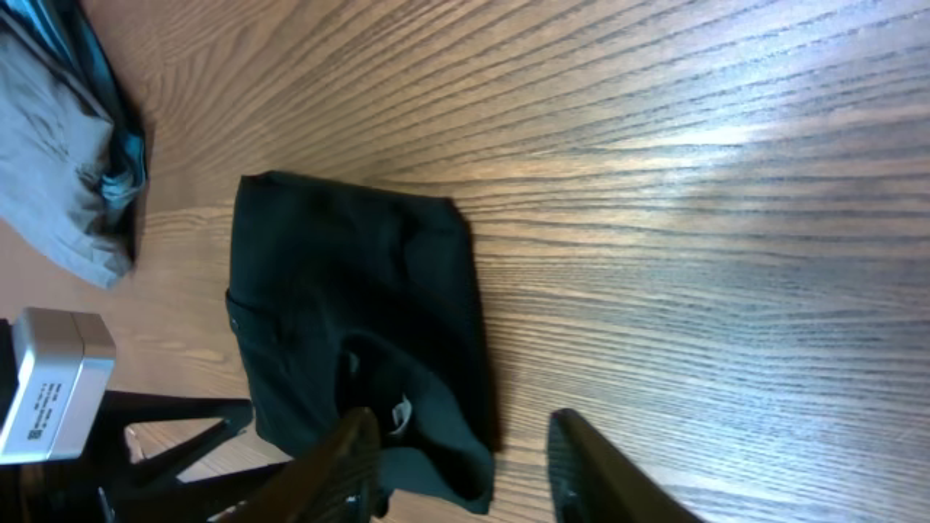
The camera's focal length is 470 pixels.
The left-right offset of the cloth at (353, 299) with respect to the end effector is 6.5 cm to the left.
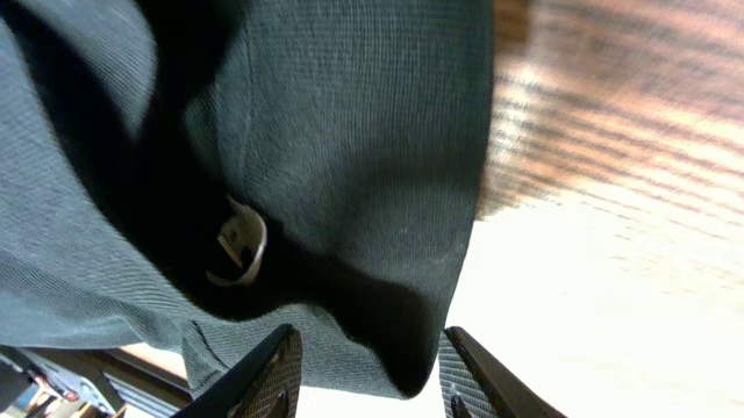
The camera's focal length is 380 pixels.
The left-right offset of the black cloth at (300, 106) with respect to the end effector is 1.7 cm to the left.
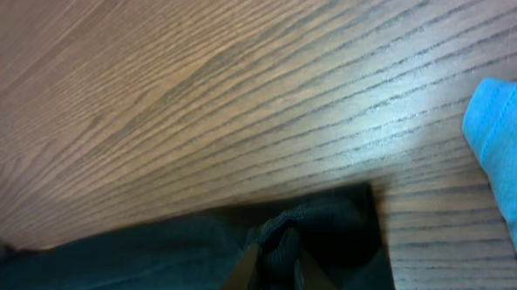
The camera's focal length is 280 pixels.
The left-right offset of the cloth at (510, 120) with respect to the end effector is 10.0 cm to the right.
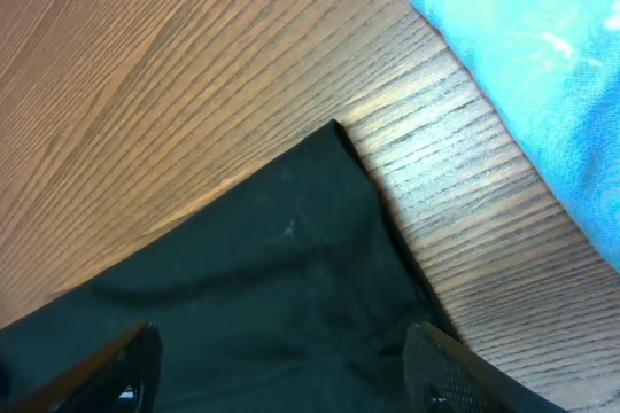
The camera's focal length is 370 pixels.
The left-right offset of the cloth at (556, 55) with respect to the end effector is 10.1 cm to the right.
